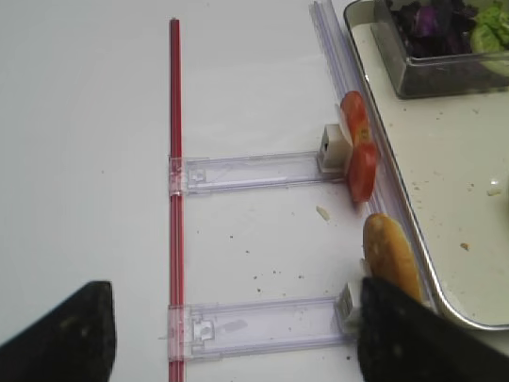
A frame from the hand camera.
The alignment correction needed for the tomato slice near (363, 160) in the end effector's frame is 3.9 inches right and 1.0 inches down.
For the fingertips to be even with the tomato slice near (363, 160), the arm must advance 9.1 inches.
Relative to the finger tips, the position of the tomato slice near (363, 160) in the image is higher.
